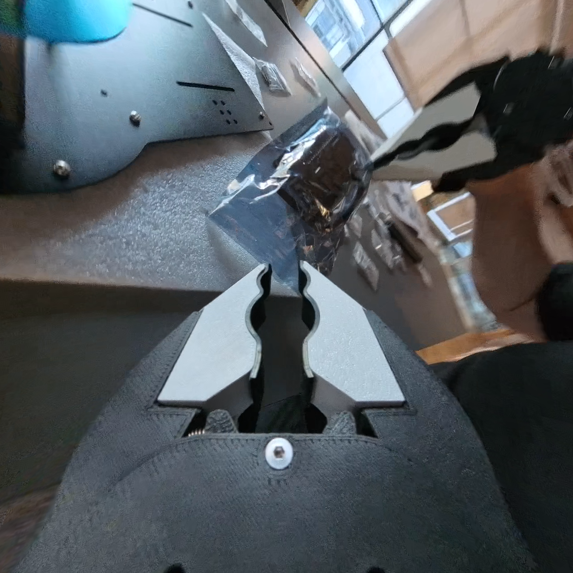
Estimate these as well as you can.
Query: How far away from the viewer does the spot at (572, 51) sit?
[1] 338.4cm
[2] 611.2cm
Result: 1
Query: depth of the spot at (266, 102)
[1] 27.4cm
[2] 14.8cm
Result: 1
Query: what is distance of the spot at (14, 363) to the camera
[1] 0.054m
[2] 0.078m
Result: 2
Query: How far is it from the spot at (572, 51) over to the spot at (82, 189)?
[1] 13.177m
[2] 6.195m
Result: 2
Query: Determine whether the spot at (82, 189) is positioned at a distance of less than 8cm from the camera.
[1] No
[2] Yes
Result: 1
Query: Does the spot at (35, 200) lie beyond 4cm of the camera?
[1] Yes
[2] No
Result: 1
